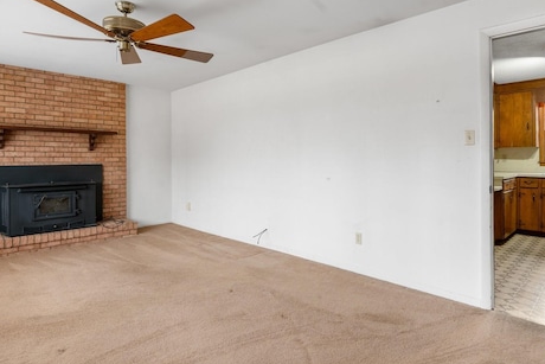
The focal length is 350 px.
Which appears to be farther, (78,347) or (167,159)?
(167,159)

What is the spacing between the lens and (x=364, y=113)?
3.20m

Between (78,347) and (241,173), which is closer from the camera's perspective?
(78,347)

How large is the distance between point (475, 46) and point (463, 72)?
20cm

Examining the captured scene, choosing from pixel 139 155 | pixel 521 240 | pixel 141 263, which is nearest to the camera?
pixel 141 263

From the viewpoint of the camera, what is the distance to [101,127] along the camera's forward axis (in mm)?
5281

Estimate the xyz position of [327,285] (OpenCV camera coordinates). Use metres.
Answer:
(0.49, 0.90, 3.09)

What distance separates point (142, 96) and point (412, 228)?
4.64 meters

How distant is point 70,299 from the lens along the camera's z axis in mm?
2926

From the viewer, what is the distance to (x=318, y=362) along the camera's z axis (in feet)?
6.41

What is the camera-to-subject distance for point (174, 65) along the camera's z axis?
437 centimetres

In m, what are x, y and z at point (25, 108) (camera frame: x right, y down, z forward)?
(-3.18, -0.96, 4.67)

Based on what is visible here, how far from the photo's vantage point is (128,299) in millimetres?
2894

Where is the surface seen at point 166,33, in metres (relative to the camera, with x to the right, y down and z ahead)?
(-0.74, -1.04, 2.44)

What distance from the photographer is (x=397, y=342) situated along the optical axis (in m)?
2.11

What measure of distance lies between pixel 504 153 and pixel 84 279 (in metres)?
6.08

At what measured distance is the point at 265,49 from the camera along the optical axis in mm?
3720

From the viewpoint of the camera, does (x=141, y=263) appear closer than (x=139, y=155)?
Yes

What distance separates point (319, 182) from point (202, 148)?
2378 millimetres

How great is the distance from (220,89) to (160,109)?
1.49m

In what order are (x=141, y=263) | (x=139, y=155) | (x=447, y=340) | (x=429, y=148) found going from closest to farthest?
(x=447, y=340) < (x=429, y=148) < (x=141, y=263) < (x=139, y=155)

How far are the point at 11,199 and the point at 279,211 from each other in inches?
127

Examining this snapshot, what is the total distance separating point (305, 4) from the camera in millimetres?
2620
